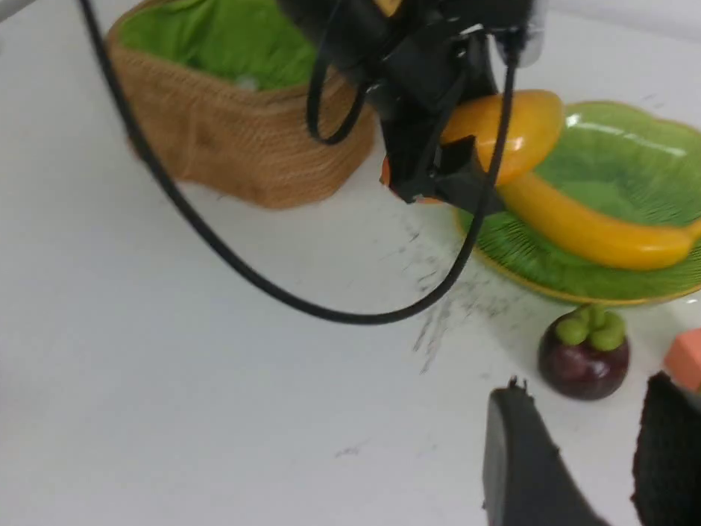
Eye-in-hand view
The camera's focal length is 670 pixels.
Question: Camera-to-point (321, 242) range? No need to be exact. Tell me briefly.
Answer: Approximately 646mm.

Question: Could you figure out which of point (610, 41) and point (544, 186) is farther away? Tell me briefly.
Answer: Point (610, 41), I'd say.

Question: How far is point (321, 242) from point (610, 139)? No need to be exact. Tell me briefly.
Answer: Around 294mm, point to point.

Question: distance from point (610, 41) to point (544, 186)? No need to be exact. Tell me briefly.
Answer: My estimate is 323mm.

